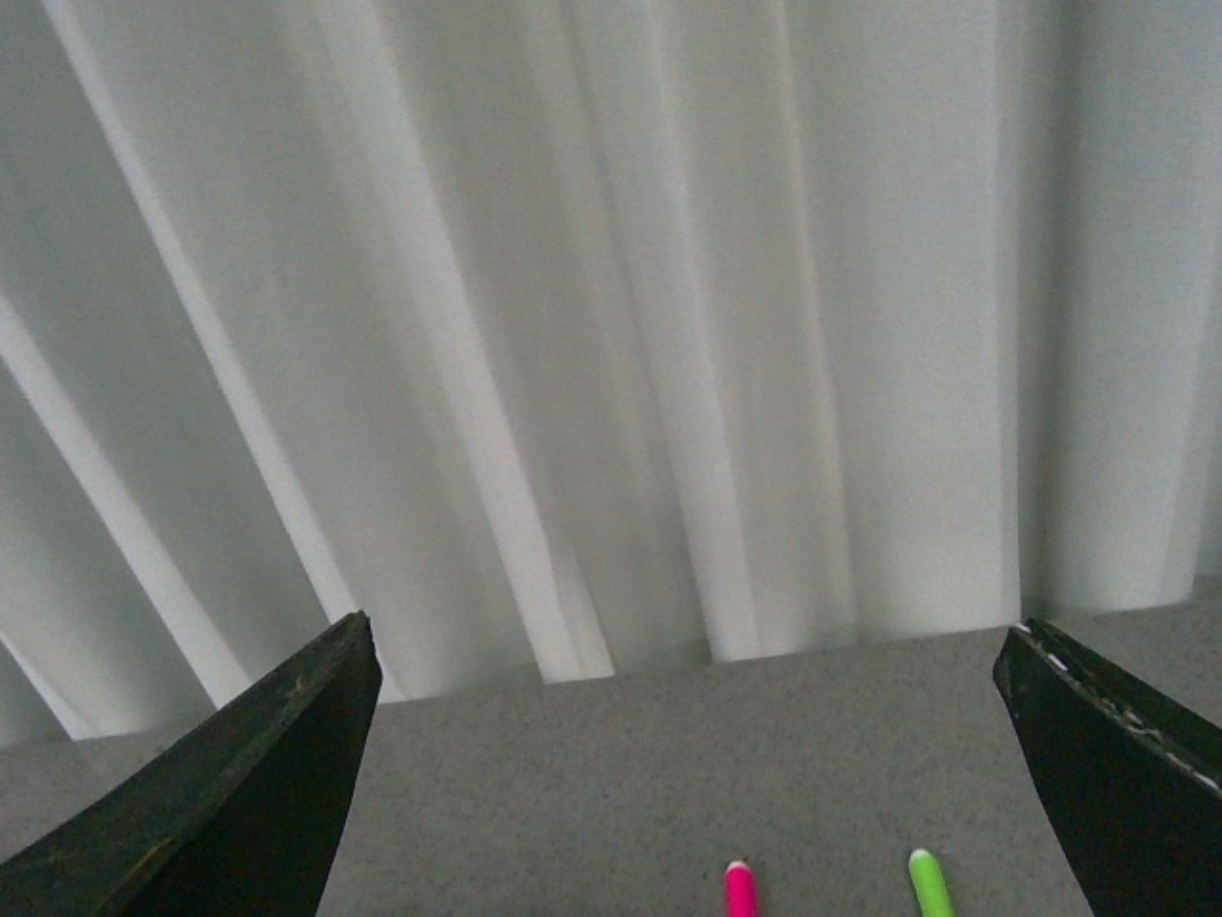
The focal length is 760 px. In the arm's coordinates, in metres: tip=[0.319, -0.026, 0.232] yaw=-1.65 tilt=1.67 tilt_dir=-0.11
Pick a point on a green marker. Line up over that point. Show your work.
Green marker: at (923, 868)
Going straight down, the gripper lands: below the image
Gap right in the image ≈ 0.077 m
Gap up in the image ≈ 0.194 m
Image right, in the arm's axes = (cos(yaw), sin(yaw)) = (cos(-1.65), sin(-1.65)) = (-0.079, -0.997)
Image up, in the arm's axes = (-sin(yaw), cos(yaw)) = (0.997, -0.079)
Move = gap right × image right + gap up × image up = 0.077 × (-0.079, -0.997) + 0.194 × (0.997, -0.079) = (0.187, -0.092) m
Target = tip + move = (0.319, -0.026) + (0.187, -0.092) = (0.506, -0.118) m
Length of the move = √(0.187² + (-0.092)²) = 0.208 m
Lined up before the move (within 0.02 m)? 0.208 ≥ 0.02, so no
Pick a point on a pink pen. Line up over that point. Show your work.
Pink pen: at (739, 883)
Going straight down, the gripper lands: below the image
Gap right in the image ≈ -0.020 m
Gap up in the image ≈ 0.202 m
Image right, in the arm's axes = (cos(yaw), sin(yaw)) = (cos(-1.65), sin(-1.65)) = (-0.079, -0.997)
Image up, in the arm's axes = (-sin(yaw), cos(yaw)) = (0.997, -0.079)
Move = gap right × image right + gap up × image up = -0.020 × (-0.079, -0.997) + 0.202 × (0.997, -0.079) = (0.203, 0.004) m
Target = tip + move = (0.319, -0.026) + (0.203, 0.004) = (0.522, -0.022) m
Length of the move = √(0.203² + 0.004²) = 0.203 m
Lined up before the move (within 0.02 m)? 0.203 ≥ 0.02, so no
